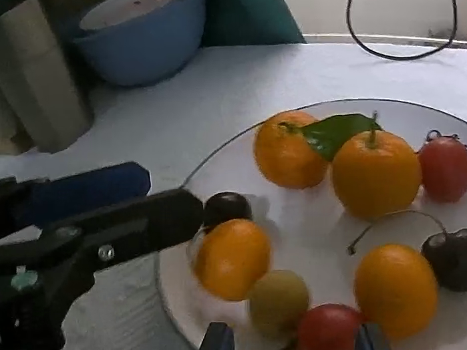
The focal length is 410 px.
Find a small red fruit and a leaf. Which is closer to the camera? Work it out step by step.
Small red fruit: at (445, 163), depth ≈ 18.6 cm
Leaf: at (327, 136), depth ≈ 20.7 cm
Compare the depths: 18.6 < 20.7
Closer to the camera: small red fruit
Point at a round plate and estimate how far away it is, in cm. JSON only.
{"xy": [308, 226], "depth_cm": 21.2}
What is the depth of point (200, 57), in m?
0.406
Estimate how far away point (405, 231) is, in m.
0.195
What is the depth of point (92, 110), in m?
0.363
